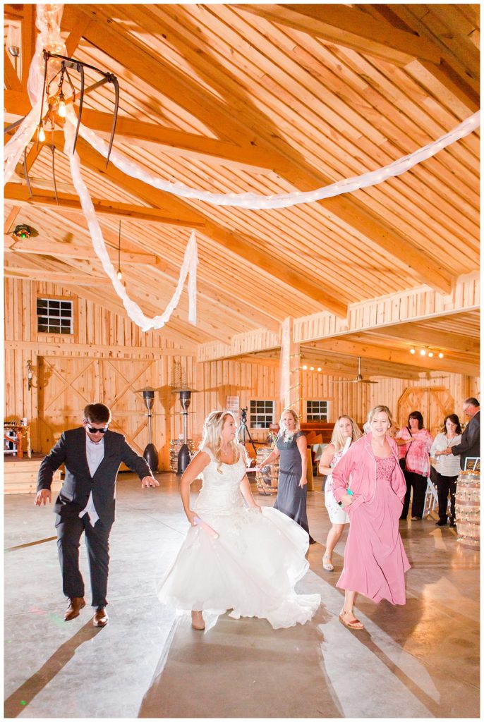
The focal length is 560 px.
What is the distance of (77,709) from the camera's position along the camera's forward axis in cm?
296

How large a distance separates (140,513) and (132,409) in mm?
5869

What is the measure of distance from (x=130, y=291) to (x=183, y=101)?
8.14m

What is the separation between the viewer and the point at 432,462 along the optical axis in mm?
8570

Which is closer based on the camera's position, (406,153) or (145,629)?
(145,629)

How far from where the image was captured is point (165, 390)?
47.8 feet

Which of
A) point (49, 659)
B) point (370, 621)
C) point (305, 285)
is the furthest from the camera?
point (305, 285)

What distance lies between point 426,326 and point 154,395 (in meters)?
6.88

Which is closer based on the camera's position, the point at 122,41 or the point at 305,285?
the point at 122,41

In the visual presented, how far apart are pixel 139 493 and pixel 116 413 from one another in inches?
147

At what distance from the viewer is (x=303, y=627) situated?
4016 mm

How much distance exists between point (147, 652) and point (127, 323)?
1131 centimetres

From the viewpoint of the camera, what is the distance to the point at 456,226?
5.81m

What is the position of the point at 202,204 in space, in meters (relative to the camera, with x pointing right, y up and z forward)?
(-0.55, 2.14, 7.61)

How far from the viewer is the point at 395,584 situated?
159 inches

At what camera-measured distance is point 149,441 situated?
14.1 meters

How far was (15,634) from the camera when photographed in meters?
3.99

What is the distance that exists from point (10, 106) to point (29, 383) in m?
9.01

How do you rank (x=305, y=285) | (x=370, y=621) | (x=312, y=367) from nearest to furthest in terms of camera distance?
(x=370, y=621) → (x=305, y=285) → (x=312, y=367)

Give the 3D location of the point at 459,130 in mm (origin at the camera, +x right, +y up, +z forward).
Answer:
(1327, 1409, 3385)

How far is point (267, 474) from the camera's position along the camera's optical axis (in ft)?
34.7

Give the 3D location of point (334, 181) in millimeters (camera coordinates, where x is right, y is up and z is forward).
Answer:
(983, 1917, 5926)

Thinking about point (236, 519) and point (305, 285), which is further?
point (305, 285)
